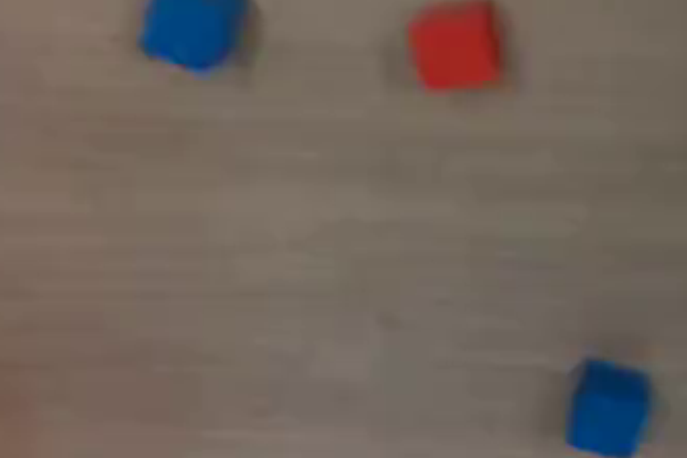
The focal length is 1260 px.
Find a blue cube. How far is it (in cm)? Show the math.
Location: (611, 397)
Endpoints: (598, 454), (620, 366)
Span in the image = sqrt((620 - 598)**2 + (454 - 366)**2) = 91 px
True span ~ 3.4 cm
Depth = focal length * true span / span in the image = 1260 * 3.4 / 91 = 47.1 cm
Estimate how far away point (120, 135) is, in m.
0.467
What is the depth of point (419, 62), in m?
0.421
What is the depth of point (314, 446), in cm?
50.7
